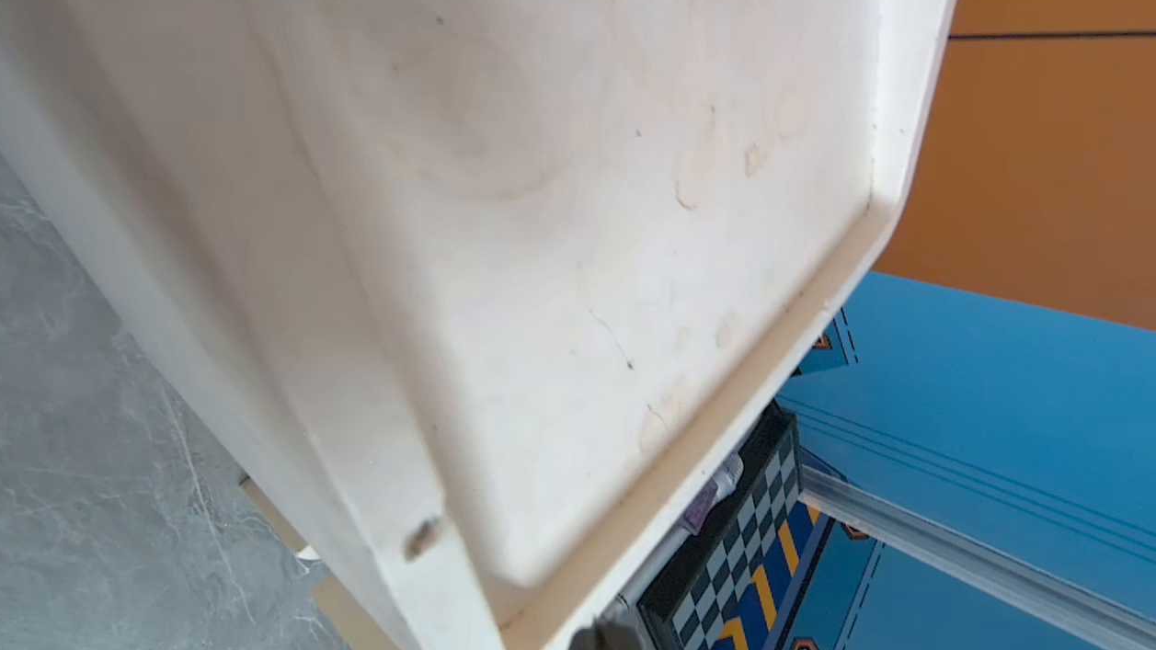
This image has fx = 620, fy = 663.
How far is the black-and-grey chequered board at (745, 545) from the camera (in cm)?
84.6
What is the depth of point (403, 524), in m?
0.101
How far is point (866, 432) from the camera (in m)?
0.761
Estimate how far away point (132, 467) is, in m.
0.301
